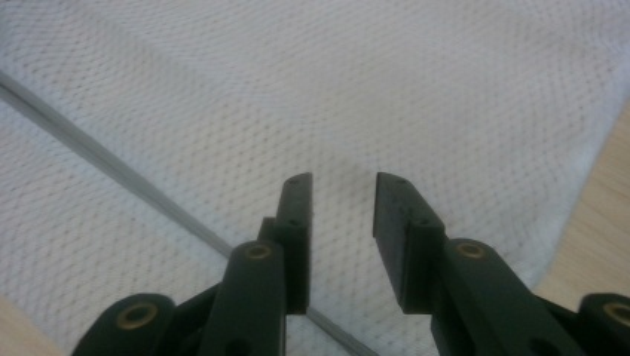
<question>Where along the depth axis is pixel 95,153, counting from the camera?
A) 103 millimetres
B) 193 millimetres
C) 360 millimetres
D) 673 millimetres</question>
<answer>B</answer>
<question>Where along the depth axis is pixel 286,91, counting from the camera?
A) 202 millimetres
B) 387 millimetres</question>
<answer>A</answer>
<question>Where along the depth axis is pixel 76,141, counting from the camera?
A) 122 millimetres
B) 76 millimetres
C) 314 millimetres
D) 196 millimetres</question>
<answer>D</answer>
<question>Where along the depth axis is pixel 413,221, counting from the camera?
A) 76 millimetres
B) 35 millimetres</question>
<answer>A</answer>
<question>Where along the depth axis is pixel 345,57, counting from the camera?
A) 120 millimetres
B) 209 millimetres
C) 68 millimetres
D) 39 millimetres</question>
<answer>B</answer>
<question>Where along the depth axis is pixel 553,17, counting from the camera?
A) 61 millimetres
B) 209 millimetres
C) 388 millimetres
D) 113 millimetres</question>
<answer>B</answer>
